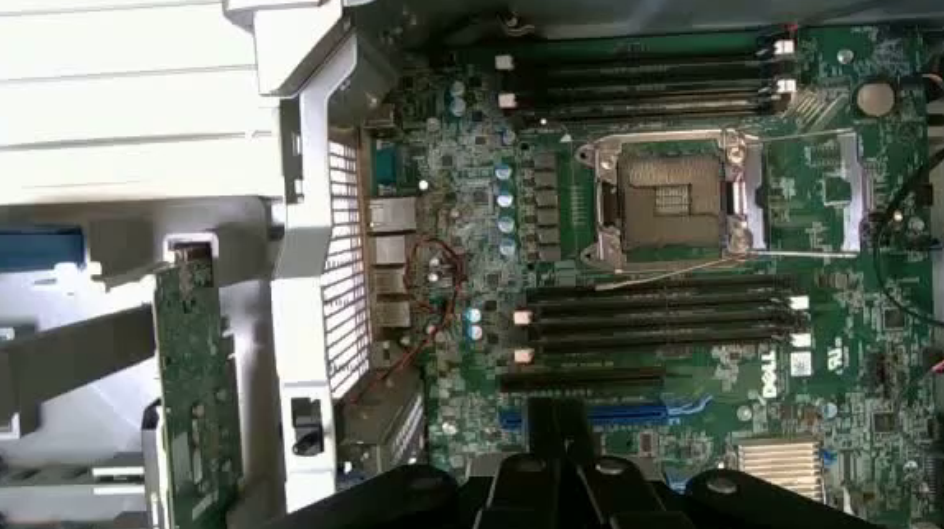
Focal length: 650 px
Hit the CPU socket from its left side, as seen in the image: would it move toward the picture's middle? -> No.
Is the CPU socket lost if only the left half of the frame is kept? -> Yes.
